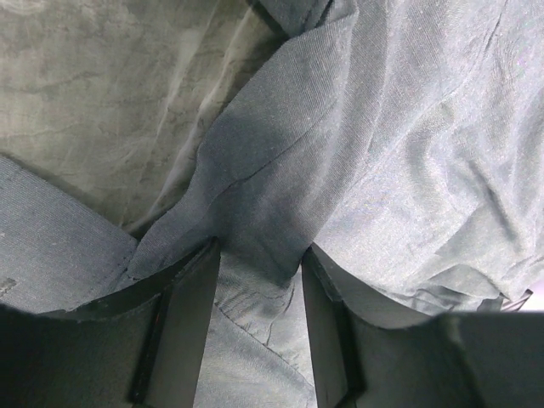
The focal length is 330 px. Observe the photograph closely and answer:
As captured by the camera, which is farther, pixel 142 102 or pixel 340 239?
pixel 340 239

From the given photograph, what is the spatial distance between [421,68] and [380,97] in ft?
0.095

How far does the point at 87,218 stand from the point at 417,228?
187 millimetres

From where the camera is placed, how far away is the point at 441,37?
0.457 feet

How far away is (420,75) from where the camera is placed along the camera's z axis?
143 millimetres

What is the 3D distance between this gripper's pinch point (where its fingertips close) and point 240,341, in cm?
6.8

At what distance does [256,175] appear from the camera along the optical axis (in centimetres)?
12.8

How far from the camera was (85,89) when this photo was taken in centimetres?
9.4

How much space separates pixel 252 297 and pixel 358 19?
0.130 m

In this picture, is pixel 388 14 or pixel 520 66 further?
pixel 520 66

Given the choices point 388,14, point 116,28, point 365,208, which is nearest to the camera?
point 116,28

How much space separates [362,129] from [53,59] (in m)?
0.105

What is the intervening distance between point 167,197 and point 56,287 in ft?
0.173

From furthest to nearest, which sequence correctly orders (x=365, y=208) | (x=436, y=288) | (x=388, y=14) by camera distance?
(x=436, y=288) > (x=365, y=208) > (x=388, y=14)

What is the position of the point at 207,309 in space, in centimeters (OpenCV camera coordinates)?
(-2.5, 4.2, 13.3)

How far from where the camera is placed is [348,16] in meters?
0.112

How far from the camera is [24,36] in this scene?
0.081 m

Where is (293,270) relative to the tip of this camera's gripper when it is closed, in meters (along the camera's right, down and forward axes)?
(0.017, 0.012, 0.006)

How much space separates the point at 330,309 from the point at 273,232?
6.6 centimetres

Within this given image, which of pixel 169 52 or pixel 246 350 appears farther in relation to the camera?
pixel 246 350

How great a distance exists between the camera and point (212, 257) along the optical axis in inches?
5.25

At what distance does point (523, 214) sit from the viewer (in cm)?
24.8

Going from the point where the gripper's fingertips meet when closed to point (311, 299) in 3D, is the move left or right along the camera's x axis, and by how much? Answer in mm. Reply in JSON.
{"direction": "right", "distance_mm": 20}

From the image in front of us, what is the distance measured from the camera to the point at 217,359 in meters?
0.179

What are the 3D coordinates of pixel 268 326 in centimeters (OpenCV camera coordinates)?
(-0.1, 6.9, 18.9)

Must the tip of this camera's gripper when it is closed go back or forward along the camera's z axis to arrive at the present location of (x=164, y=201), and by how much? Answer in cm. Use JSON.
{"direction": "back", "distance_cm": 2.3}

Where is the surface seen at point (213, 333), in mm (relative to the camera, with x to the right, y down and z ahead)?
(-30, 66, 172)
